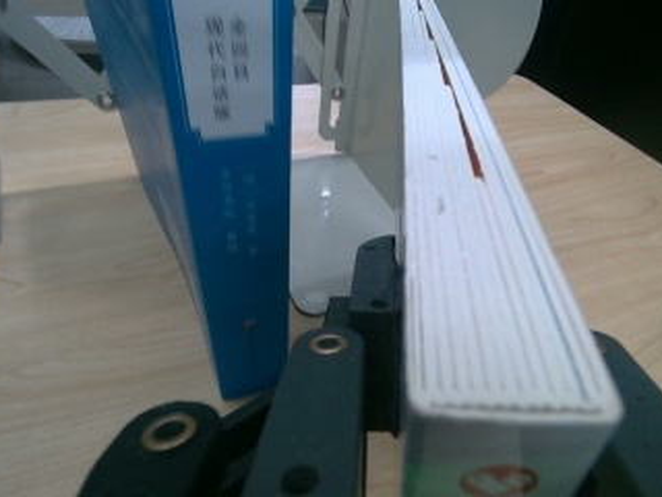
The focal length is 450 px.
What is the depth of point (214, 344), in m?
0.156
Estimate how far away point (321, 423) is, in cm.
5.8
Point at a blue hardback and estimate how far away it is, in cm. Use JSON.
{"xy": [216, 179], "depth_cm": 11.2}
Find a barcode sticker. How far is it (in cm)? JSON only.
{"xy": [222, 27], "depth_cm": 9.0}
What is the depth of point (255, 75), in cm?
9.9
